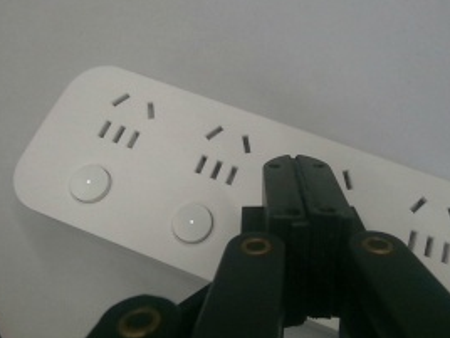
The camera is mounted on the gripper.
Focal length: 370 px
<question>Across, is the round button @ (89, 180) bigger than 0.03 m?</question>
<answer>No</answer>
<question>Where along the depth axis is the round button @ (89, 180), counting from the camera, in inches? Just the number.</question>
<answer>5.4</answer>
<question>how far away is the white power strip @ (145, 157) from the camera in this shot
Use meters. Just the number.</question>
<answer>0.143</answer>
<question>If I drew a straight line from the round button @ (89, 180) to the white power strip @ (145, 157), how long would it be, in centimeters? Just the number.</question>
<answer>2.2</answer>
